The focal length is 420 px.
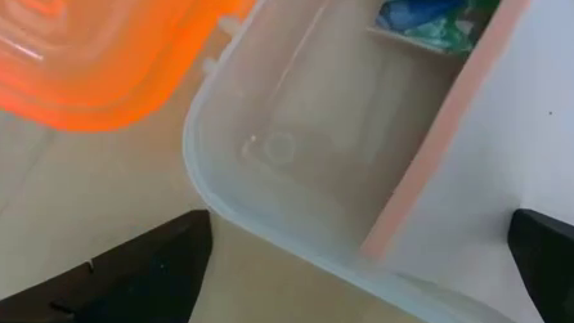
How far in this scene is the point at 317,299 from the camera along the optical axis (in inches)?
4.15

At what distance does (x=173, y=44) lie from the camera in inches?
4.34

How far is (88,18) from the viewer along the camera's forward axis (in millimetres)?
109

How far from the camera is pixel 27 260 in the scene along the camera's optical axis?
101 mm

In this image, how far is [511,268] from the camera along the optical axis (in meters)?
0.10

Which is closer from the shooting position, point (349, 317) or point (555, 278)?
point (555, 278)

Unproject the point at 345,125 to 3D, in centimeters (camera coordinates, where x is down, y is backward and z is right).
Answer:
(-0.9, -10.8, 1.5)

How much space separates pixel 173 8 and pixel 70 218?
5.8cm

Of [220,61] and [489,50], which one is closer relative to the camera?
[489,50]

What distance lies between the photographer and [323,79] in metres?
0.11

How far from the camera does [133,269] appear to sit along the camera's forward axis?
0.246 feet

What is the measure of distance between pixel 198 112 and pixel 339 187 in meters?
0.04

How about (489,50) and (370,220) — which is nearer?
(489,50)

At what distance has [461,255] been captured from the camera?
94 mm

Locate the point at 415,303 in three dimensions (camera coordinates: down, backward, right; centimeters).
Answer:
(3.7, -10.7, 3.4)

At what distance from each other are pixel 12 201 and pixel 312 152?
0.236ft

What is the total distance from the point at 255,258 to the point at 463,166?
54 millimetres

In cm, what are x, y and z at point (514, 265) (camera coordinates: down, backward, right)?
(2.6, -10.0, 5.7)

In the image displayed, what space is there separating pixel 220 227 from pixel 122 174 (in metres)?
0.03

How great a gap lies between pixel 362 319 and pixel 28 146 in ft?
0.30

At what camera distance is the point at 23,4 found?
10.8 cm
